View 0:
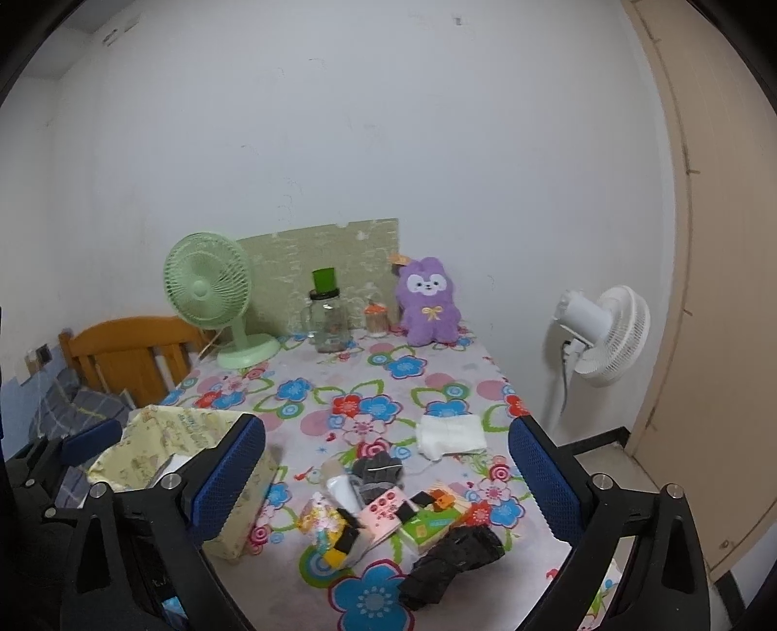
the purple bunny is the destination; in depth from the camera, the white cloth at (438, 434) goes farther
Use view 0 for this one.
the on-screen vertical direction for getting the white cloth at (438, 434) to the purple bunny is up
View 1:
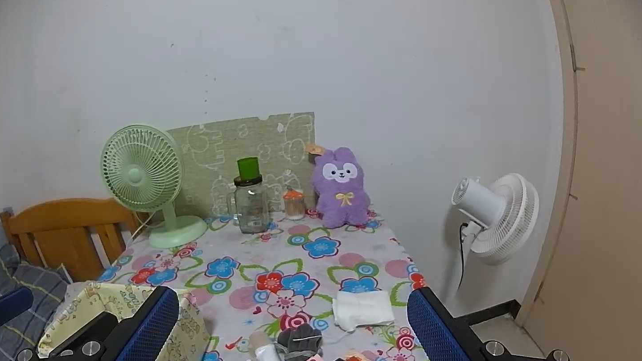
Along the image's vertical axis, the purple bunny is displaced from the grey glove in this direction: up.
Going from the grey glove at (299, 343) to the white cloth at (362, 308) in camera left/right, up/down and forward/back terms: 9.3 centimetres to the right, 2.2 centimetres up and 6.2 centimetres forward.
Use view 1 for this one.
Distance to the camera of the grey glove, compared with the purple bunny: closer.
